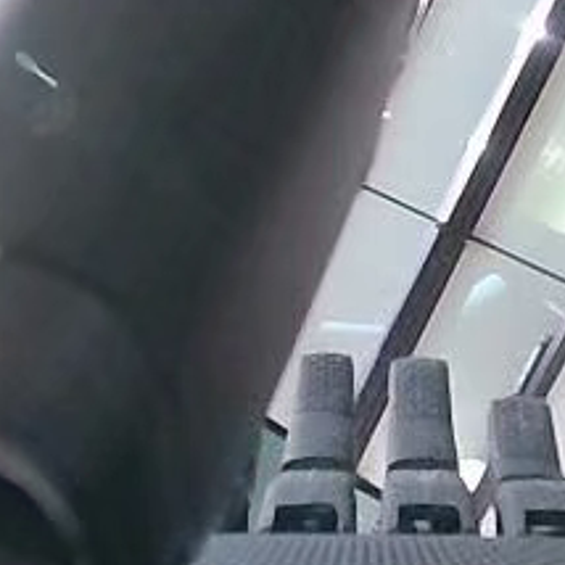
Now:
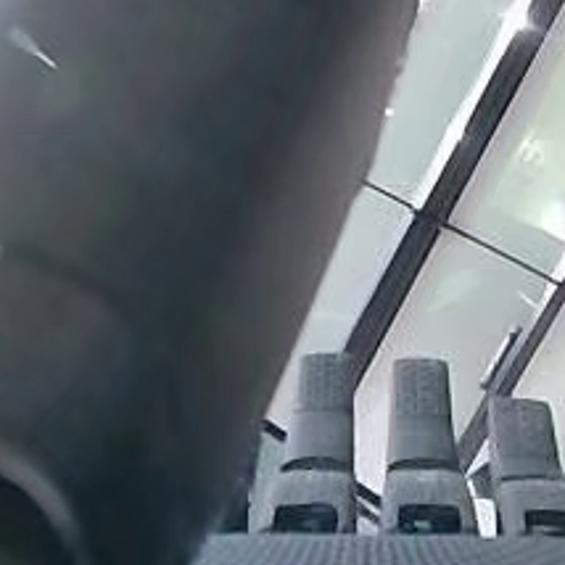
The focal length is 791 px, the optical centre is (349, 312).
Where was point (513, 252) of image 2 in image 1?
[540, 261]
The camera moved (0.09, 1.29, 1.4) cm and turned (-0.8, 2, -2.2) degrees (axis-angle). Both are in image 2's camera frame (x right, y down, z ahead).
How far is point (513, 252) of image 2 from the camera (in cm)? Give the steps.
Match in image 1: (540, 261)
Lens distortion: small
Corrected for the turn = (540, 261) rotated by (0.8, -2, 2.2) degrees = (513, 257)
Disparity in y = 257 - 252 = 5 px, too small to triangulate
Estimated depth ≈ 224.7 cm
